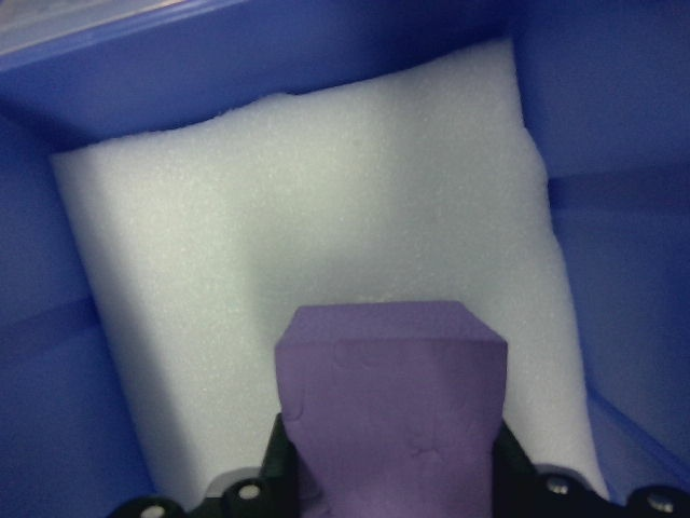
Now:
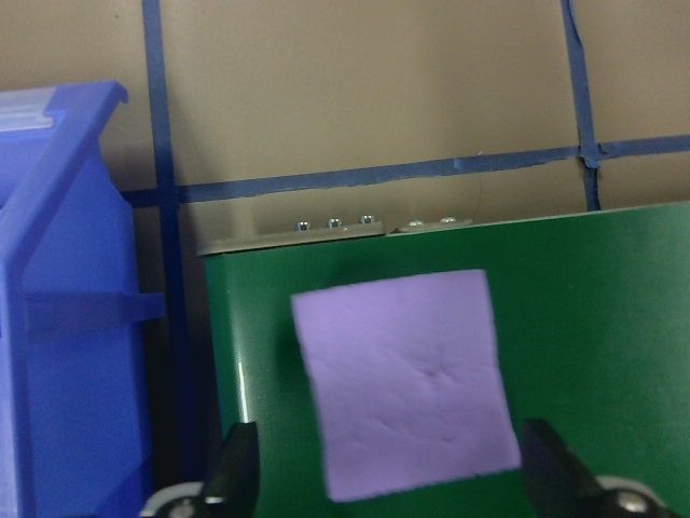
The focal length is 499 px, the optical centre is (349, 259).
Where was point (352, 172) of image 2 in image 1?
out of view
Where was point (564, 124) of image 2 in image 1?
out of view
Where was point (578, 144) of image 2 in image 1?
out of view
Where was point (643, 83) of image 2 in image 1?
out of view
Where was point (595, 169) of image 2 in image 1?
out of view
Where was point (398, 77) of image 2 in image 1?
out of view
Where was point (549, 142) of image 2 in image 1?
out of view
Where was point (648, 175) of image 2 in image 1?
out of view
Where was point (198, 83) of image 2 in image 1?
out of view
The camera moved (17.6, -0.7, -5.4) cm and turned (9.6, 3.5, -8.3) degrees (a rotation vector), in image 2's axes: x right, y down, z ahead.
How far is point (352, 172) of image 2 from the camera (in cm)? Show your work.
In image 1: out of view, so can't triangulate
Depth ≈ 28.1 cm
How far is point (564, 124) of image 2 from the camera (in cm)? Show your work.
In image 1: out of view, so can't triangulate
Depth ≈ 28.5 cm
